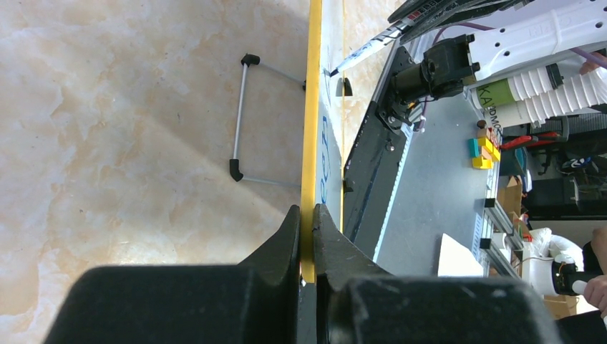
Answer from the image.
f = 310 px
how far do the fingers have to go forward to get to the white marker at pixel (391, 34)
a) 2.9 cm
b) 13.8 cm
c) 6.4 cm
Answer: b
Checking alignment with the white marker at pixel (391, 34): does the arm go left or right?
a) left
b) right
Answer: b
